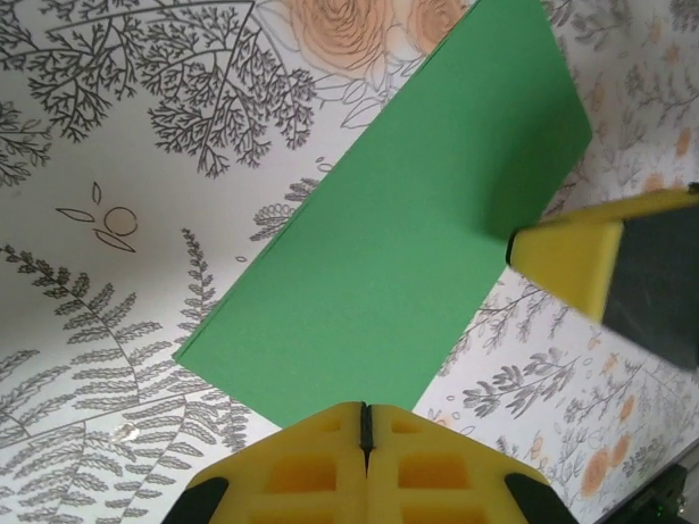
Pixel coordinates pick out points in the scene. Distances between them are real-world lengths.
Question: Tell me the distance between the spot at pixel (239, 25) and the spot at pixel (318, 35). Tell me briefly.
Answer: Just about 1.0 inches.

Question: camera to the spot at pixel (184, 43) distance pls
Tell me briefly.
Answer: Looks like 4.4 inches.

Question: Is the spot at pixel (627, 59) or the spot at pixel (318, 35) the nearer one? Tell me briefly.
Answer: Looks like the spot at pixel (318, 35).

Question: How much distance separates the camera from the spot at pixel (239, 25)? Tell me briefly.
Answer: Somewhere near 4.7 inches.

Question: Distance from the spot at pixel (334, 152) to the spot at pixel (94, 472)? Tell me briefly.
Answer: The distance is about 4.5 inches.

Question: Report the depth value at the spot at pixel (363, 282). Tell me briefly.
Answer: Roughly 6.2 inches from the viewpoint.

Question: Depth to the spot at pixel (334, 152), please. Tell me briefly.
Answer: Around 5.6 inches.

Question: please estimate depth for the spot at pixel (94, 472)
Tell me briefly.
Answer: 4.7 inches from the camera.

